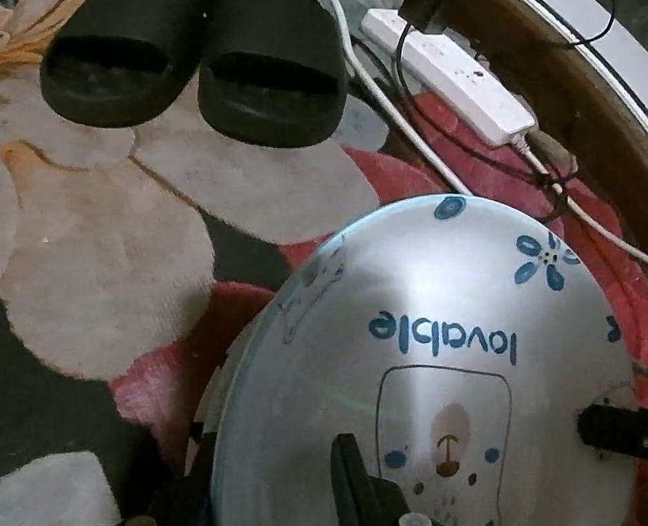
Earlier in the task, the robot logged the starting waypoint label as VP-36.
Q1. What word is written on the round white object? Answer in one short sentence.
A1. The word "lovable" is written on it in blue letters.

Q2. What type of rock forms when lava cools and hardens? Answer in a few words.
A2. Igneous rock

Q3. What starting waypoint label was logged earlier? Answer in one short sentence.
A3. The starting waypoint label was VP-36.

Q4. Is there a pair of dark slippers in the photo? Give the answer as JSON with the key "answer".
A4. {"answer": "yes"}

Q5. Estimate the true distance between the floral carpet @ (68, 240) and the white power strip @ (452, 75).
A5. Approx. 33.8 centimetres

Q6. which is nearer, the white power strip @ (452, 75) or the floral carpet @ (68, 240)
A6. The floral carpet

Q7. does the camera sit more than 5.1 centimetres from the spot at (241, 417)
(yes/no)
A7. Yes

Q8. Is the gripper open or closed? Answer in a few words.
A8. It is open.

